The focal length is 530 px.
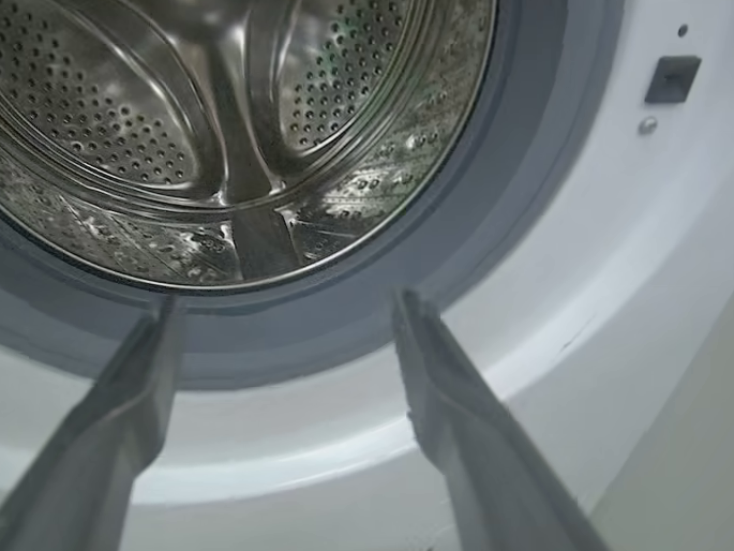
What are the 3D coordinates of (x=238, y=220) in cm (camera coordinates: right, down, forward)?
(-15.8, -6.7, 63.5)

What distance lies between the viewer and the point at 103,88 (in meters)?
0.537

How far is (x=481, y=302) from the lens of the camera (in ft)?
1.077

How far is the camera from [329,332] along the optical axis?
306 mm

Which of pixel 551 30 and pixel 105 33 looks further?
pixel 105 33

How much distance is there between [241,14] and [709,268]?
0.468m

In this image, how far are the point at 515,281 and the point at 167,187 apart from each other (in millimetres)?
454

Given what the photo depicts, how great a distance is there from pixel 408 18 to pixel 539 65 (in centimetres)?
39.1

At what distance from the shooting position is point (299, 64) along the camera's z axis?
1.924 ft

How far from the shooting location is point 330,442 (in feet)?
1.180

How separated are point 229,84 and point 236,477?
0.417 meters

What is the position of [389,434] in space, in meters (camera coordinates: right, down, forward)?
(0.014, 0.108, 0.363)

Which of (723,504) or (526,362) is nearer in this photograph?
(526,362)

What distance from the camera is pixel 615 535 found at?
58.4cm

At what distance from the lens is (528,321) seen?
34.6cm

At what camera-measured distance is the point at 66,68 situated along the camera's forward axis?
0.517 metres

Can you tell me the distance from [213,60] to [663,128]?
43.6 centimetres

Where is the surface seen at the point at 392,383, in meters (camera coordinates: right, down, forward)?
(0.015, 0.070, 0.348)

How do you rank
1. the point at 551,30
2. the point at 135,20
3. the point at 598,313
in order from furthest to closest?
the point at 135,20 > the point at 598,313 > the point at 551,30

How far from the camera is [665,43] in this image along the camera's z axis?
25.9cm

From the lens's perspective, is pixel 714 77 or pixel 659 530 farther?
pixel 659 530

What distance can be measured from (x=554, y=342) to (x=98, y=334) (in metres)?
0.269

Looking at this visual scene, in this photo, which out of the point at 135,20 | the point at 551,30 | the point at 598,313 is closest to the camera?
the point at 551,30
